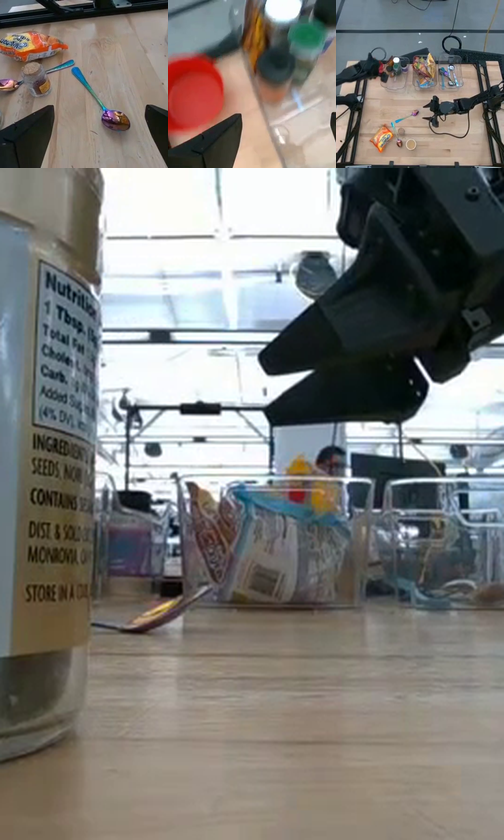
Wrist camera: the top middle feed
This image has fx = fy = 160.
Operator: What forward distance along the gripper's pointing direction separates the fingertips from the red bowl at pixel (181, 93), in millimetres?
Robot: 158
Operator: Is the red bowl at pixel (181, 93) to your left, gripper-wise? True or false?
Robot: True.
